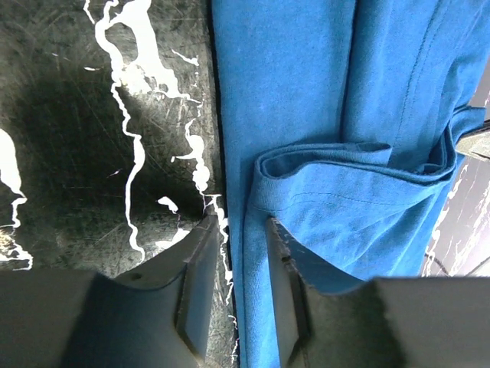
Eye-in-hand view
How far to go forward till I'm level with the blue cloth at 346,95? Approximately 0.066 m
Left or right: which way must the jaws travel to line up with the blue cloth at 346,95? Right
